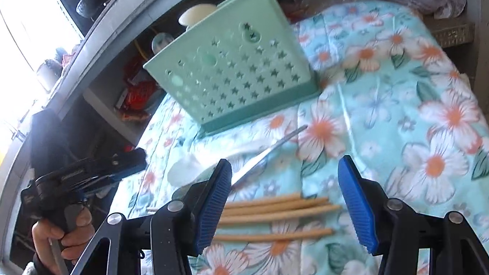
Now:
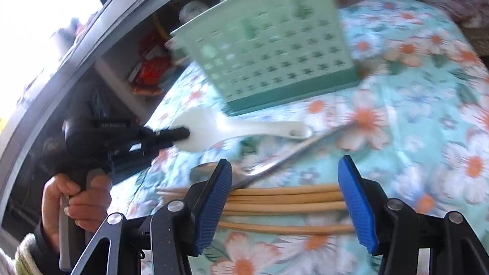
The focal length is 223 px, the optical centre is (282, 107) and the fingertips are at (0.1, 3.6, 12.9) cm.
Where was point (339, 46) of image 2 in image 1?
[293, 61]
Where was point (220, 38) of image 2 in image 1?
[185, 67]
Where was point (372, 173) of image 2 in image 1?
[329, 181]
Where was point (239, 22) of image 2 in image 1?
[201, 51]
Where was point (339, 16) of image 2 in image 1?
[300, 29]
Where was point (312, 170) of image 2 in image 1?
[275, 182]
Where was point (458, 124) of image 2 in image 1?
[417, 124]
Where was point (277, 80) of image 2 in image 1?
[242, 100]
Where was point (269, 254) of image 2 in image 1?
[241, 260]
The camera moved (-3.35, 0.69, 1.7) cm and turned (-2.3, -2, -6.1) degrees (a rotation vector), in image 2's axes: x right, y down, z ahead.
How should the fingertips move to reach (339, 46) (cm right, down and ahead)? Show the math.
In image 1: (293, 61)
Lens distortion: too large to triangulate
Estimated depth ≈ 22.0 cm
Right of the camera ≈ 5.9 cm
Down from the camera ≈ -6.4 cm
Offset = (right, down, depth) - fingertips = (5.9, -6.4, 22.0) - (0.1, 3.6, 12.9) = (5.8, -10.0, 9.1) cm
Between the fingers? no
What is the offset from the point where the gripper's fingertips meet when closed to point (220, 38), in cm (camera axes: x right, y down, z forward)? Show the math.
In image 1: (185, 67)
Lens distortion: too large to triangulate
Estimated depth ≈ 23.1 cm
Right of the camera ≈ -6.9 cm
Down from the camera ≈ -7.6 cm
Offset = (right, down, depth) - fingertips = (-6.9, -7.6, 23.1) - (0.1, 3.6, 12.9) = (-7.0, -11.2, 10.2) cm
Between the fingers? no
